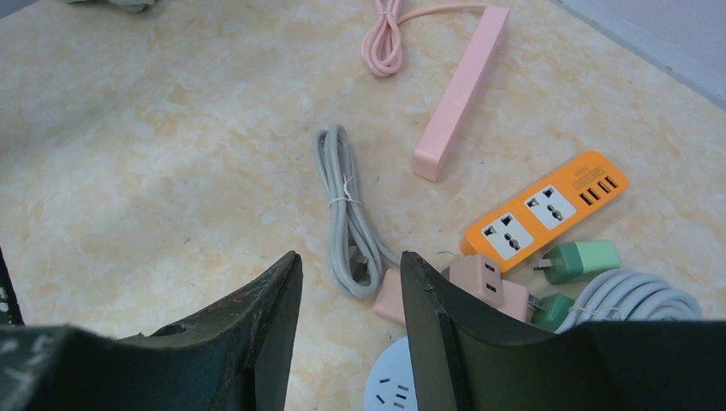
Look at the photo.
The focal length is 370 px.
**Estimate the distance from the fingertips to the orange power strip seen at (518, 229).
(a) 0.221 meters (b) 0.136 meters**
a

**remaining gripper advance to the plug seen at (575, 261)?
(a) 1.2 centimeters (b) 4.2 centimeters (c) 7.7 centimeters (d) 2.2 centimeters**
c

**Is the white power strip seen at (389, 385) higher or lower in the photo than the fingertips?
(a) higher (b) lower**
b

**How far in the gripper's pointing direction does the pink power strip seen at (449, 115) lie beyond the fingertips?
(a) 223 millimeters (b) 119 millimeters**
a

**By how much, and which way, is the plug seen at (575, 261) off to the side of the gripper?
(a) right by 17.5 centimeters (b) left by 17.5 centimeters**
a

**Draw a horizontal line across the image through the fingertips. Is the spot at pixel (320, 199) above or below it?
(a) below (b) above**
b

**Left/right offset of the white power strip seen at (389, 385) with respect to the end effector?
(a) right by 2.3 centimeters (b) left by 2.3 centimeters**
a

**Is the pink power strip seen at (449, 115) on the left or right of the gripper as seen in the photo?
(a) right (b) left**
a

